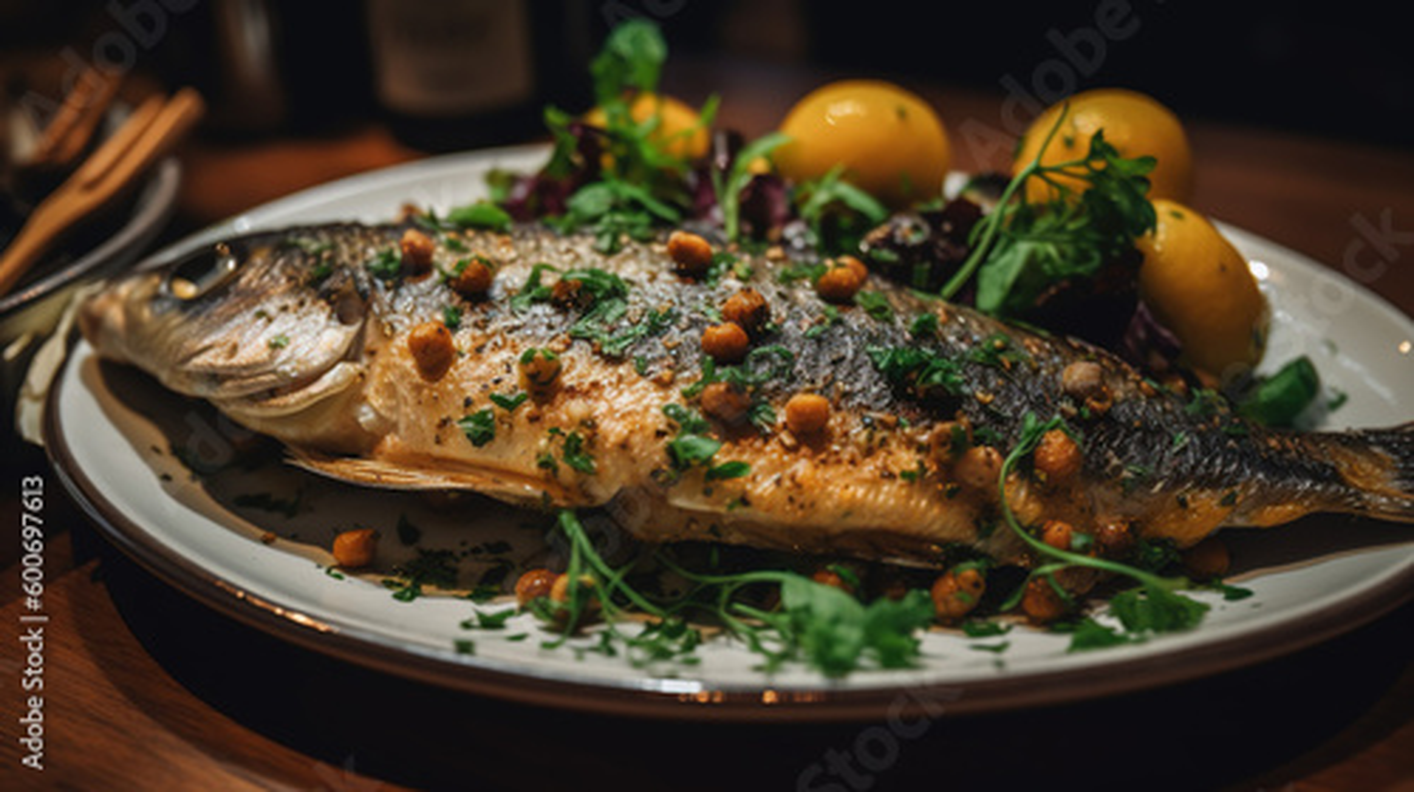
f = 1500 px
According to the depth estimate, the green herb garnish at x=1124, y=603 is 33.3 cm from the camera.
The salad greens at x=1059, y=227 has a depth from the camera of 43.3 cm.
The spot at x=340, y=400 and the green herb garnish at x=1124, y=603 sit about 19.7 cm from each other.
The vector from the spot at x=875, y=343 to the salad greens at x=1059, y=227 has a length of 9.0 cm.
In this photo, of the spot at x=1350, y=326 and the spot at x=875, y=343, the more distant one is the spot at x=1350, y=326.
